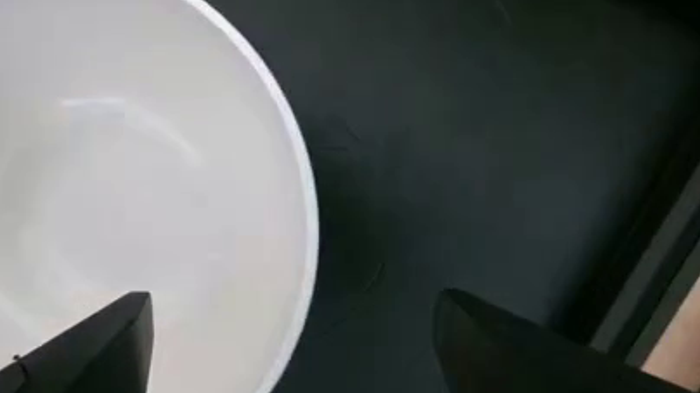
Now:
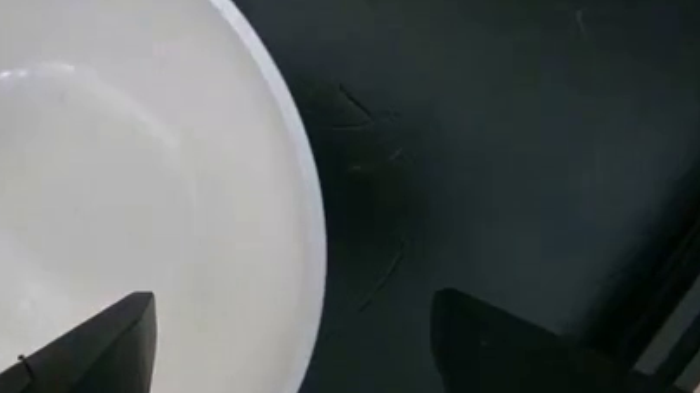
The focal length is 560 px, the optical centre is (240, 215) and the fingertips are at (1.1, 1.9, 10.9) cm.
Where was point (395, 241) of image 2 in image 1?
[382, 251]
